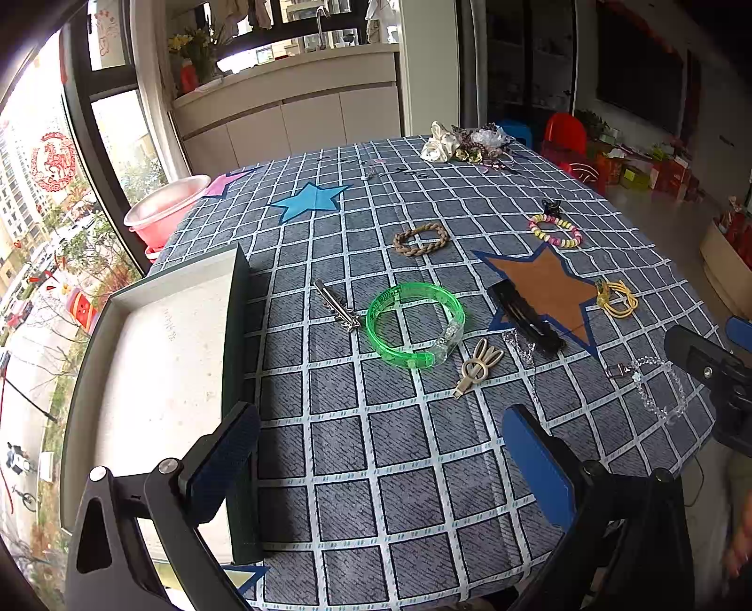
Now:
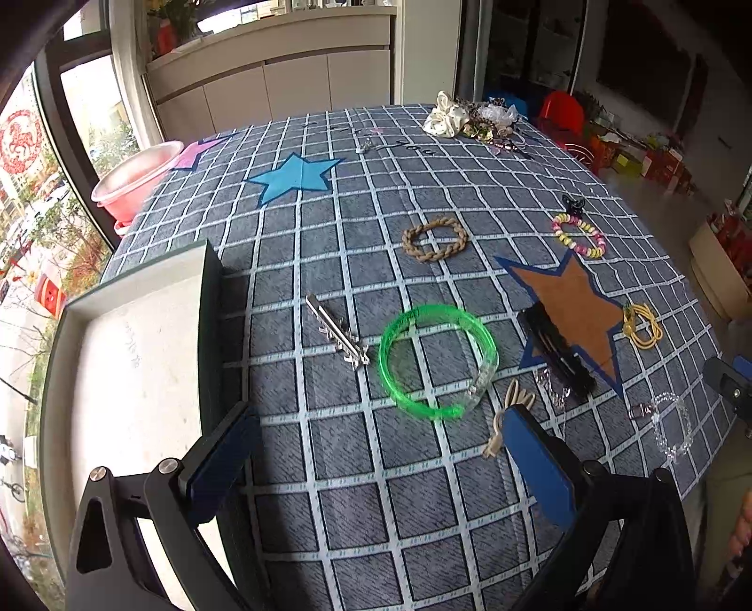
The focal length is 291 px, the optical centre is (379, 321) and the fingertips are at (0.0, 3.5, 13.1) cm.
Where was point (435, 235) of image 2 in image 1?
[421, 237]
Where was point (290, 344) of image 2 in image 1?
[300, 317]
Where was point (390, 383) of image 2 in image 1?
[376, 339]
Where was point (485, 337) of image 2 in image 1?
[455, 306]
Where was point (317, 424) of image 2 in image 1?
[315, 372]
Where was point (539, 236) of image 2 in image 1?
[516, 233]
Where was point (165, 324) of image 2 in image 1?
[199, 309]
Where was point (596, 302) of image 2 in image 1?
[568, 281]
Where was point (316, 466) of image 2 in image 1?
[311, 403]
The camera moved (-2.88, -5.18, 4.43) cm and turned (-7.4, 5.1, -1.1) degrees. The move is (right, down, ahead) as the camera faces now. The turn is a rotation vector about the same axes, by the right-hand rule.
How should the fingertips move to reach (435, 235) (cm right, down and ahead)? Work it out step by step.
In image 1: (421, 237)
Lens distortion: small
Without the rotation = (421, 237) rotated by (7.4, -5.1, 1.1) degrees = (398, 196)
Shift in y = 196 - 235 = -39 px
Pixels from centre = 196 - 321 = -125 px
Depth = (focal length · move down - pixels from centre · move ahead) / shift = (291 · (-5.18) - (-125) · 4.43) / (-39) = (-1507.38 - (-553.75)) / (-39) = -953.63 / (-39) = 24.5 cm
Right of the camera ≈ 5.0 cm
Down from the camera ≈ -7.6 cm
From the fingertips = (right, down, depth) - fingertips = (5.0, -7.6, 24.5) - (0.0, 3.5, 13.1) = (5.0, -11.1, 11.4) cm
If I closed now, would that point be between the fingertips? no
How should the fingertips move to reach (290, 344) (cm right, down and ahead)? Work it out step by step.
In image 1: (300, 317)
Lens distortion: small
Without the rotation = (300, 317) rotated by (7.4, -5.1, 1.1) degrees = (271, 277)
Shift in y = 277 - 344 = -67 px
Pixels from centre = 277 - 321 = -44 px
Depth = (focal length · move down - pixels from centre · move ahead) / shift = (291 · (-5.18) - (-44) · 4.43) / (-67) = (-1507.38 - (-194.92)) / (-67) = -1312.46 / (-67) = 19.6 cm
Right of the camera ≈ -6.2 cm
Down from the camera ≈ 1.6 cm
From the fingertips = (right, down, depth) - fingertips = (-6.2, 1.6, 19.6) - (0.0, 3.5, 13.1) = (-6.2, -1.9, 6.5) cm
If I closed now, would that point be between the fingertips? no
